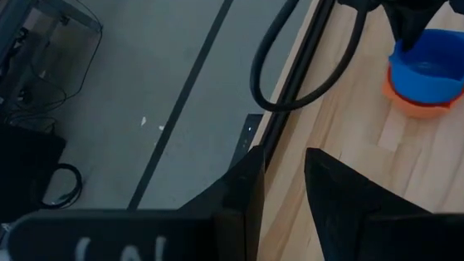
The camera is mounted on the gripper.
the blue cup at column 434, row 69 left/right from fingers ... right by 19.2 cm
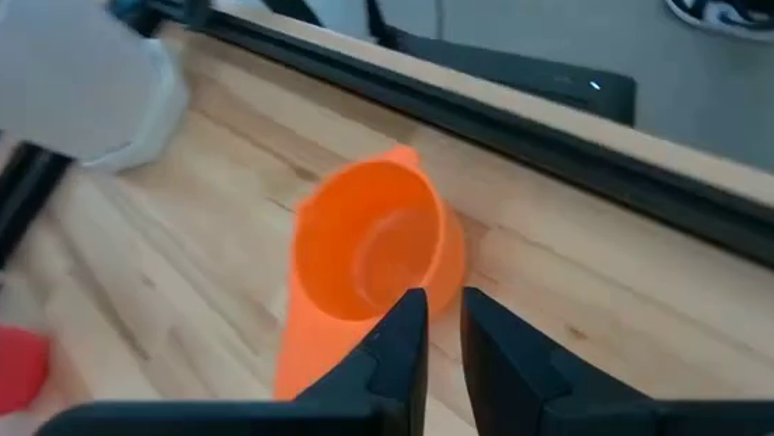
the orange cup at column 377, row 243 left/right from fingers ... left by 2.6 cm
